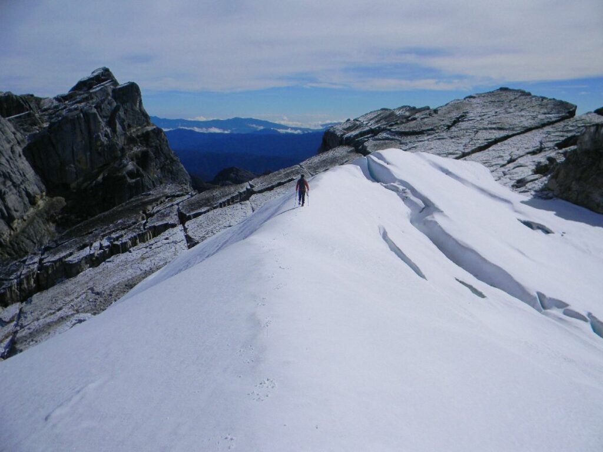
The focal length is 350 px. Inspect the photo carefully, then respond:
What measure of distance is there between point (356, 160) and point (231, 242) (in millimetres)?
13108

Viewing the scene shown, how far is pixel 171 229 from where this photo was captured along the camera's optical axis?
21.5 m

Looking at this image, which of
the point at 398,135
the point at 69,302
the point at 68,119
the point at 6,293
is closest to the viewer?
the point at 69,302

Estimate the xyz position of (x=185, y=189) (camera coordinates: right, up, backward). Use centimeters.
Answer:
(-933, 291, -2788)

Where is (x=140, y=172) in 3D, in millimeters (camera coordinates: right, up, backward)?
(-19149, 6406, -41312)

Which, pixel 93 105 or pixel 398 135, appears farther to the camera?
pixel 93 105

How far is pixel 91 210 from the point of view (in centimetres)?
3850

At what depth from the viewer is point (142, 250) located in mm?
19625

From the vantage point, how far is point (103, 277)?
1744cm

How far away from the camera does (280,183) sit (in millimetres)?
25359

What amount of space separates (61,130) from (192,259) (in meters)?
34.1

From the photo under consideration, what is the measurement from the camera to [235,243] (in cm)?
1265

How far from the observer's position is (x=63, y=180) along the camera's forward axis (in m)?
38.6

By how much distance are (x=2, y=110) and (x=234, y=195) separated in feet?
113

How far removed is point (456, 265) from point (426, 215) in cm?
363

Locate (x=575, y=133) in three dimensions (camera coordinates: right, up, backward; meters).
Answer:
(19.90, 6.69, -25.22)

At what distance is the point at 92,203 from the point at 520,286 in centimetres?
4116

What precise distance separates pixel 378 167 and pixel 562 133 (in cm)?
1538

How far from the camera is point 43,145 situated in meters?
38.0

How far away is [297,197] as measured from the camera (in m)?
16.2

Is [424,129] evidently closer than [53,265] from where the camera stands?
No

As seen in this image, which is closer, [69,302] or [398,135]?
[69,302]

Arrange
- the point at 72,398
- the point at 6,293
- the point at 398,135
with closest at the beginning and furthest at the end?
the point at 72,398, the point at 6,293, the point at 398,135
